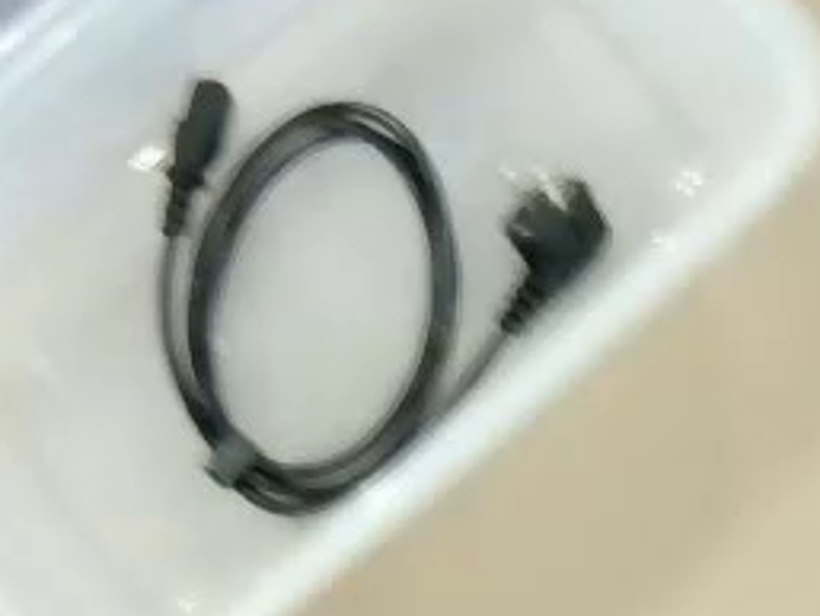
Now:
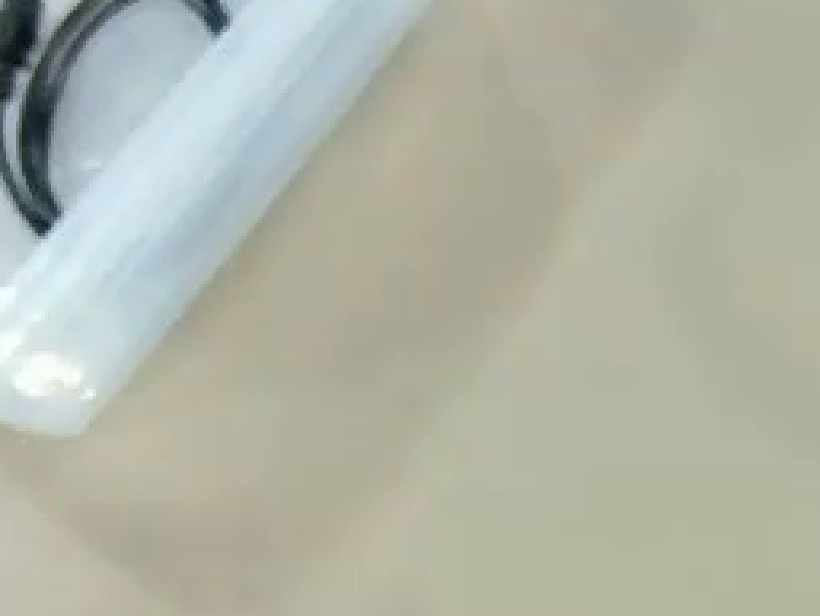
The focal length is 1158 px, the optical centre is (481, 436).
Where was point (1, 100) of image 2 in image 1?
[172, 235]
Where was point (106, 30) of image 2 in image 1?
[301, 170]
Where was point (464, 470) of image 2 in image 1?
out of view
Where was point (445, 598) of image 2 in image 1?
out of view
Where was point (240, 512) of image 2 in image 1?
out of view
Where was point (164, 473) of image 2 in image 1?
out of view
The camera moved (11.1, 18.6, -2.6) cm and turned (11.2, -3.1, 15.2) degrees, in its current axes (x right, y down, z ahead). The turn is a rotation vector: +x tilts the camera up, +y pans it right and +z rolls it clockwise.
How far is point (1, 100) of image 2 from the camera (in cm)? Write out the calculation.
Same point in image 1: (172, 235)
Lens distortion: too large to triangulate
Depth ~ 46.4 cm
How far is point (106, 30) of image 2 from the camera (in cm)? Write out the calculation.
Same point in image 1: (301, 170)
Lens distortion: too large to triangulate
Depth ~ 49.6 cm
